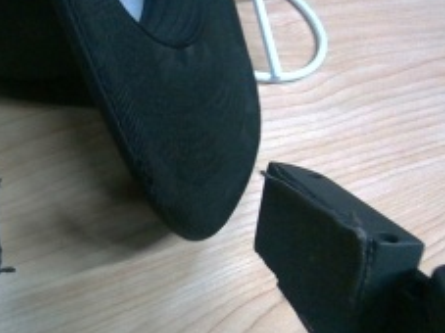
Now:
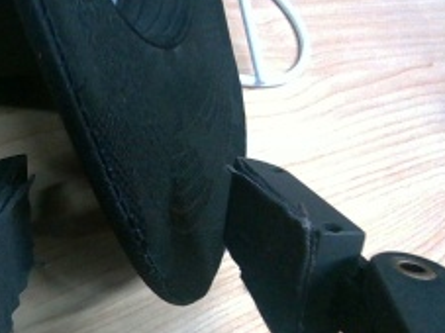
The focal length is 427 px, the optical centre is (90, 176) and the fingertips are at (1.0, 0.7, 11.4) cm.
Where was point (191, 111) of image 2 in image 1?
[204, 101]
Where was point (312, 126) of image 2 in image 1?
[326, 115]
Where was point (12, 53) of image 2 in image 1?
[57, 56]
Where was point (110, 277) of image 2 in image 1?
[139, 237]
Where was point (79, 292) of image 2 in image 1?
[112, 249]
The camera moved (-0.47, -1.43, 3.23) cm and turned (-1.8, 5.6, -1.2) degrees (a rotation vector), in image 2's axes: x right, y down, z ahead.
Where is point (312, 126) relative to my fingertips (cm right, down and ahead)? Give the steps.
In image 1: (326, 115)
Lens distortion: small
Corrected for the turn = (326, 115) rotated by (1.8, -5.6, 1.2) degrees = (276, 109)
Shift in x = 276 - 312 = -36 px
Pixels from centre = 276 - 90 = 186 px
Depth = (focal length * move right - pixels from centre * move ahead) / shift = (427 * (-0.47) - 186 * 3.23) / (-36) = (-200.69 - 600.78) / (-36) = -801.47 / (-36) = 22.3 cm
Right of the camera = (x - centre x) * depth / focal length = (312 - 90) * 22.3 / 427 = 11.6 cm
Down from the camera = (y - centre y) * depth / focal length = (126 - 176) * 22.3 / 427 = -2.6 cm
Offset = (right, down, depth) - fingertips = (11.6, -2.6, 22.3) - (1.0, 0.7, 11.4) = (10.6, -3.3, 10.9) cm
Would the fingertips close on that exact spot? no
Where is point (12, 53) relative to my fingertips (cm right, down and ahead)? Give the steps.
In image 1: (57, 56)
Lens distortion: small, but there's too little parallax to triangulate reliably
Depth ~ 12.1 cm
Right of the camera = (x - centre x) * depth / focal length = (12 - 90) * 12.1 / 427 = -2.2 cm
Down from the camera = (y - centre y) * depth / focal length = (53 - 176) * 12.1 / 427 = -3.5 cm
Offset = (right, down, depth) - fingertips = (-2.2, -3.5, 12.1) - (1.0, 0.7, 11.4) = (-3.2, -4.2, 0.7) cm
Would the fingertips close on that exact spot? no
